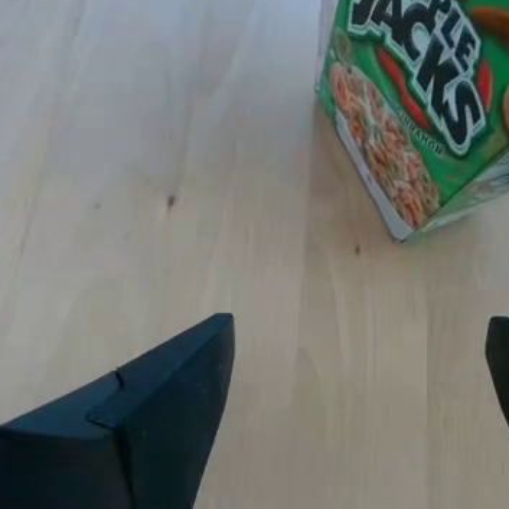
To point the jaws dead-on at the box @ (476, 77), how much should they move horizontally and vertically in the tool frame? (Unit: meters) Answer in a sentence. To center the box @ (476, 77) on the tool axis, the gripper moves 0.03 m to the right and 0.06 m up.
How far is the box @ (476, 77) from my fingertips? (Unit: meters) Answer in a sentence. The distance separating the box @ (476, 77) from the fingertips is 0.06 m.
